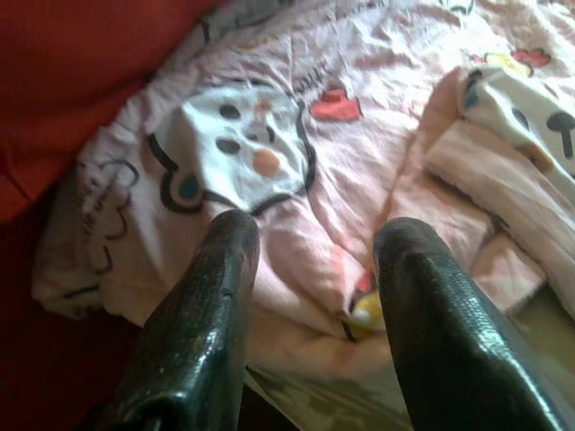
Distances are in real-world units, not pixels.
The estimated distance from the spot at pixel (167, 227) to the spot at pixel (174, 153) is 2.8 inches.
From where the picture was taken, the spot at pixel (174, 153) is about 13.1 inches away.
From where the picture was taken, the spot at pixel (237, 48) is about 19.3 inches away.
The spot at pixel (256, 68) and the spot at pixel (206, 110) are 4.1 inches apart.
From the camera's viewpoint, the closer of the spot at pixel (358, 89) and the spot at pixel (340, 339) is the spot at pixel (340, 339).
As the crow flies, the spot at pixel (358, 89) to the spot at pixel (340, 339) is 11.8 inches.
